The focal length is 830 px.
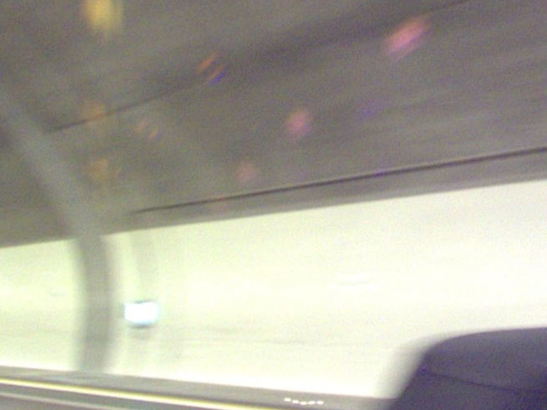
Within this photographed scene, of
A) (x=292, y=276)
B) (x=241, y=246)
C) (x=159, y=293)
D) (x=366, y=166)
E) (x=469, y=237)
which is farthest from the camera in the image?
(x=159, y=293)

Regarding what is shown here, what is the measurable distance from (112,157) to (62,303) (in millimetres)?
4974

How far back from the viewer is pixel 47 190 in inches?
768

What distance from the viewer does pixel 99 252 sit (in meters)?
19.0

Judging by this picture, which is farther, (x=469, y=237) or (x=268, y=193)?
(x=268, y=193)

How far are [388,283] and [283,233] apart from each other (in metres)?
2.44

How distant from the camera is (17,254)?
2189 cm

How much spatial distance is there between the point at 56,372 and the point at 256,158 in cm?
873

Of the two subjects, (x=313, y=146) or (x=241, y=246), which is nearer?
(x=313, y=146)

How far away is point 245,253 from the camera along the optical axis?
597 inches

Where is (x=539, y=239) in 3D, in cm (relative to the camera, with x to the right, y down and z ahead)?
(349, 41, 1053)

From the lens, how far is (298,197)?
45.5ft

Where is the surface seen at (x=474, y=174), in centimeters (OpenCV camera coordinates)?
(273, -42, 1113)

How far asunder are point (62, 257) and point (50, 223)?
0.78 metres

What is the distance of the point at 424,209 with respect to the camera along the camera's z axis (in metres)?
11.9

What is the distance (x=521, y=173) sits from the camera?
10572mm

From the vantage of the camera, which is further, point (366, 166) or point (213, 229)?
point (213, 229)

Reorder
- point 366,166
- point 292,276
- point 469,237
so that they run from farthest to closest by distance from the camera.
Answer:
point 292,276, point 366,166, point 469,237

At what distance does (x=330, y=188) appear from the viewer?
520 inches

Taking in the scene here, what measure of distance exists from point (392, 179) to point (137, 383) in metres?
7.17

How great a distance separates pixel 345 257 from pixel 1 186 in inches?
416

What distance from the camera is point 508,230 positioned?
10889 millimetres

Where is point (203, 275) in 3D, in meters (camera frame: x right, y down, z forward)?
(-1.28, 1.32, 16.18)
